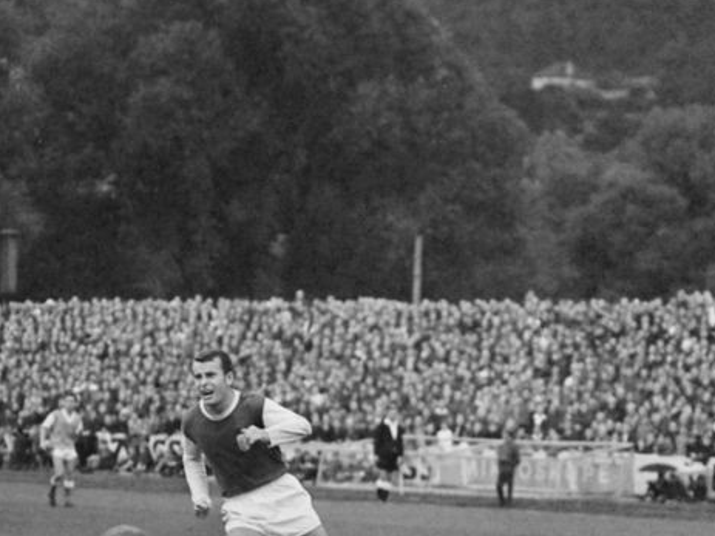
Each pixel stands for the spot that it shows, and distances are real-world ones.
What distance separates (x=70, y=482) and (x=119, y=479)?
1010 centimetres

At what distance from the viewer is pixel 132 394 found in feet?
185

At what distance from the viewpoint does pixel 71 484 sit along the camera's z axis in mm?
40729

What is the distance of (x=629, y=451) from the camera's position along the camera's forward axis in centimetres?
4680

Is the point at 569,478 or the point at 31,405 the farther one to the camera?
the point at 31,405

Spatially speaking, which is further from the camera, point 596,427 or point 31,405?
point 31,405

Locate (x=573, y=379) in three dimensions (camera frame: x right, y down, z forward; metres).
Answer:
(4.48, 2.30, 49.40)

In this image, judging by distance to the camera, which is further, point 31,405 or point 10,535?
point 31,405

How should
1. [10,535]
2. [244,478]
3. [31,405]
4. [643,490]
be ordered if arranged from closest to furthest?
[244,478] → [10,535] → [643,490] → [31,405]

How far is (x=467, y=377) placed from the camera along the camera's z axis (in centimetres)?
5140

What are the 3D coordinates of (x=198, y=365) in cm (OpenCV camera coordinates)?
(-104, 64, 1566)

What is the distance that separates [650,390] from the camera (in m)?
48.1

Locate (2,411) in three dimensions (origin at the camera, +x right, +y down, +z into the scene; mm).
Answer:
(-8735, 3545, 59398)

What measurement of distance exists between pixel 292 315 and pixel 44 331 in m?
7.63

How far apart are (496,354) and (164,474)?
7696mm

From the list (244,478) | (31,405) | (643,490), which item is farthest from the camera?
(31,405)

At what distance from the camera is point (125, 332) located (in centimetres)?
5851

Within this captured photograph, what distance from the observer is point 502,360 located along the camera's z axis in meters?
51.3

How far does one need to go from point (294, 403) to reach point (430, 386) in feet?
12.1

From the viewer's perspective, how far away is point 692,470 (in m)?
45.1

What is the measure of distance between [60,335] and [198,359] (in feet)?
147

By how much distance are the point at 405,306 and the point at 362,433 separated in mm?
4132

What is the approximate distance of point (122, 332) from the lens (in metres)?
58.6
